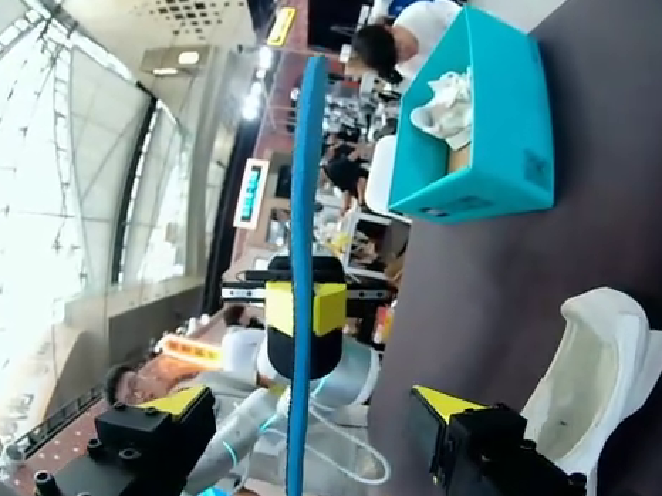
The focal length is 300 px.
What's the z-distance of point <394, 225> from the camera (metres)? 2.53 metres
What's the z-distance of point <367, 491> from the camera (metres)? 0.73 metres
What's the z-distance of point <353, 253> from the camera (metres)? 2.90 metres
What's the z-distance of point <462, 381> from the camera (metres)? 0.44 metres
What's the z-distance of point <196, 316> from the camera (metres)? 6.77 metres
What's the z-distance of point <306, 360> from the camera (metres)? 0.12 metres
